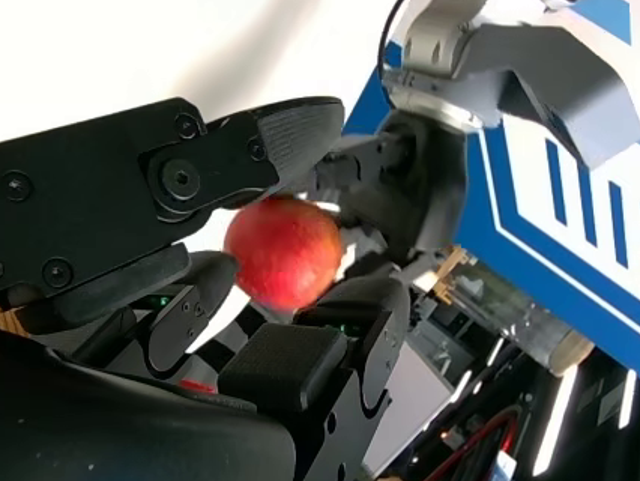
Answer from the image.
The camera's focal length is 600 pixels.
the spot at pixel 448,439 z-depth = 5414 millimetres
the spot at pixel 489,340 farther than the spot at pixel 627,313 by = 4991 millimetres
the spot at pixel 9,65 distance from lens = 228 millimetres
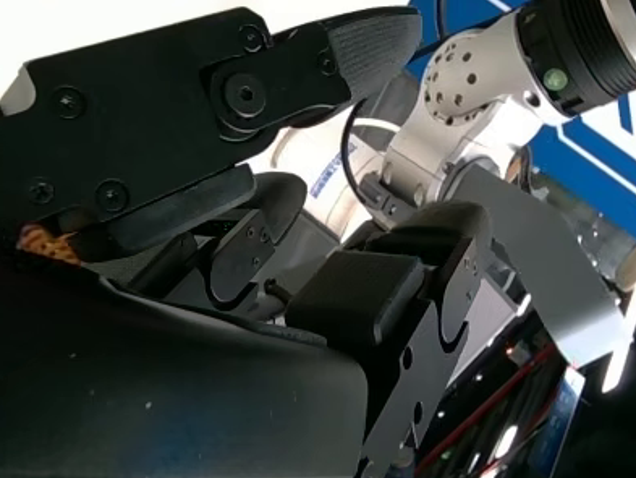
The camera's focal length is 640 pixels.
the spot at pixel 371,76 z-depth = 105 millimetres
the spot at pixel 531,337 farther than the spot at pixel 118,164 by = 5219 millimetres
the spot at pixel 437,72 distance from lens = 335 millimetres
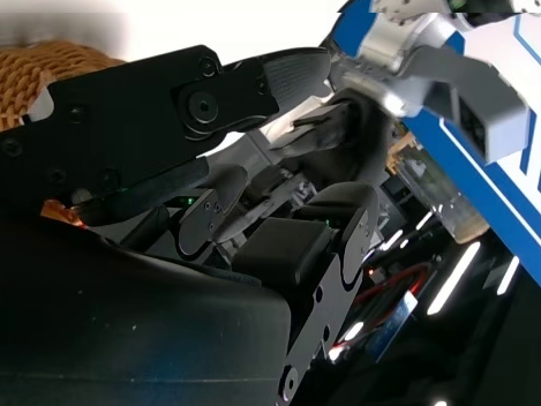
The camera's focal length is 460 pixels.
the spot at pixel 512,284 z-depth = 4141 millimetres
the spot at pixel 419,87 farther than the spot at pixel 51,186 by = 274 millimetres
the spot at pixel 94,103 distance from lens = 77 millimetres
